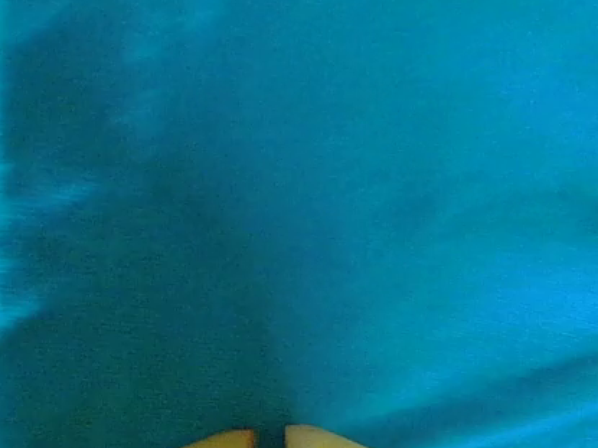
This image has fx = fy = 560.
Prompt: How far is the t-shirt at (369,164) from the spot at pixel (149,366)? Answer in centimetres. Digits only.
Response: 4.5

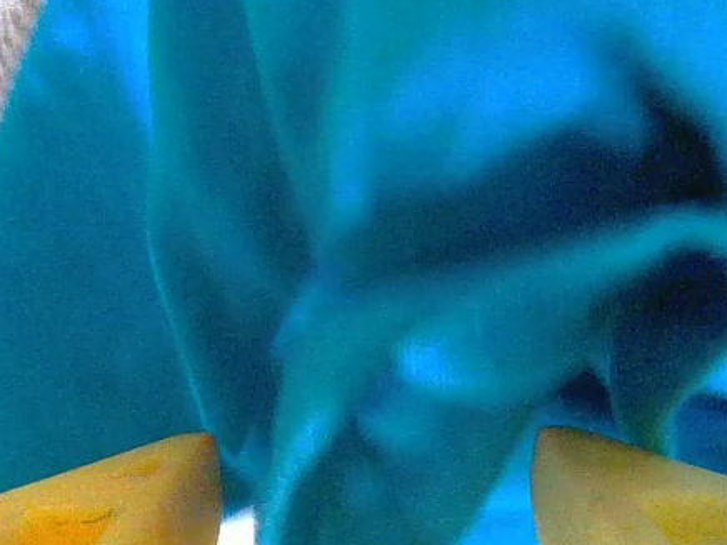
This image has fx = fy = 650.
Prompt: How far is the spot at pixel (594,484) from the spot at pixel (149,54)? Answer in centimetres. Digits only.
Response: 9.4

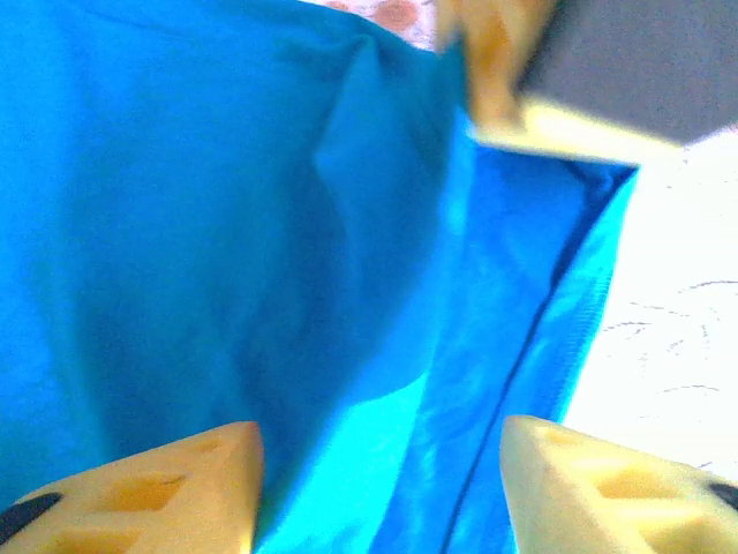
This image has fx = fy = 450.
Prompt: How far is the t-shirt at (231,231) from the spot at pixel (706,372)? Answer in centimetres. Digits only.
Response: 21.2

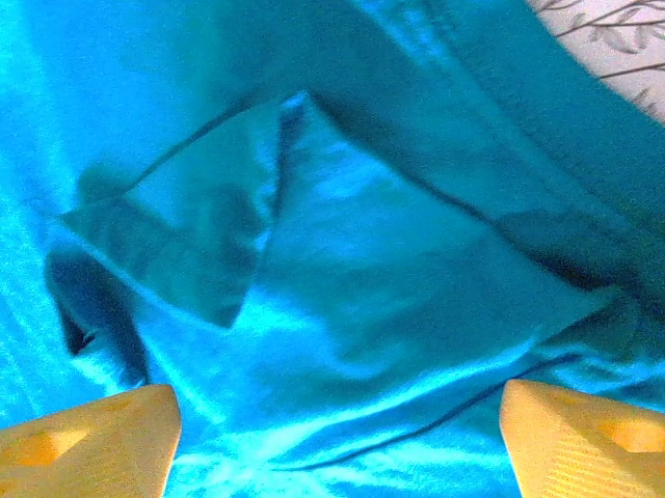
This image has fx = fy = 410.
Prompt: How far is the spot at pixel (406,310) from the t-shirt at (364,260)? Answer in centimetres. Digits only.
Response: 1.9

